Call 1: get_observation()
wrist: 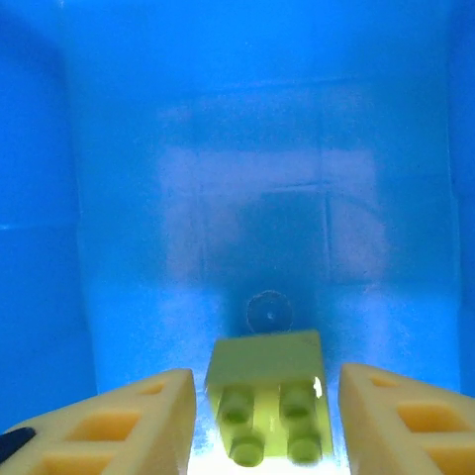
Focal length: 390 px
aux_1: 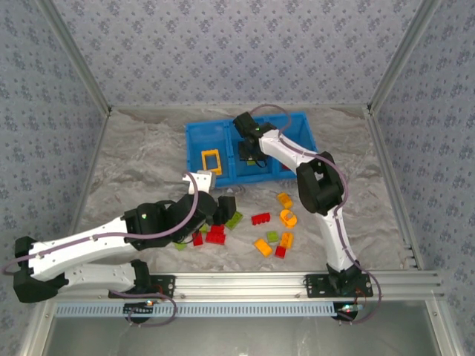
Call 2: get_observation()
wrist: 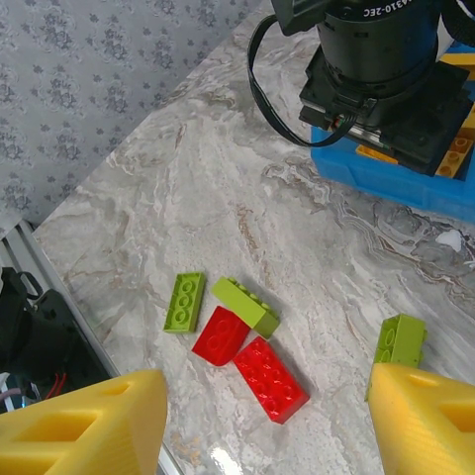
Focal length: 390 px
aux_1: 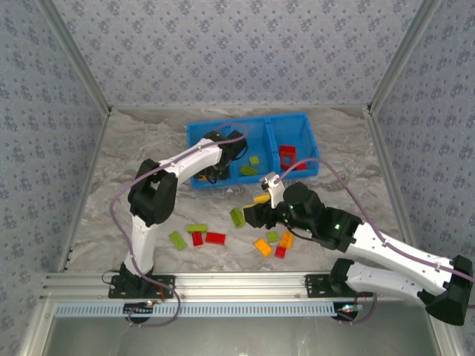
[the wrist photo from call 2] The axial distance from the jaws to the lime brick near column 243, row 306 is 211 mm.
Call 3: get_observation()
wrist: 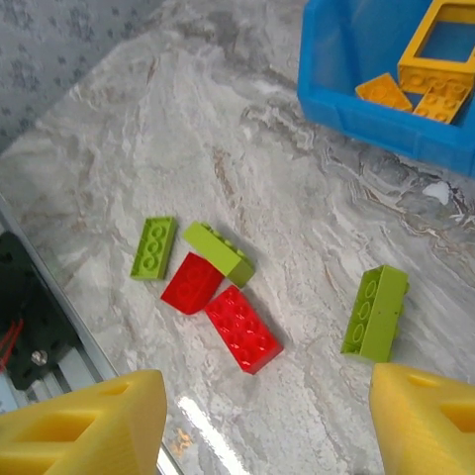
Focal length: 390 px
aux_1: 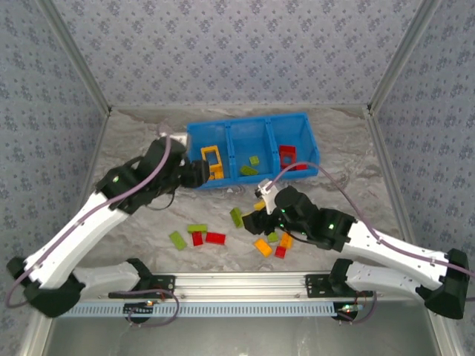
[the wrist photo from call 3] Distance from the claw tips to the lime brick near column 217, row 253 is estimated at 227 mm.
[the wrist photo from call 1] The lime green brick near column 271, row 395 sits 5 mm from the gripper's fingertips.
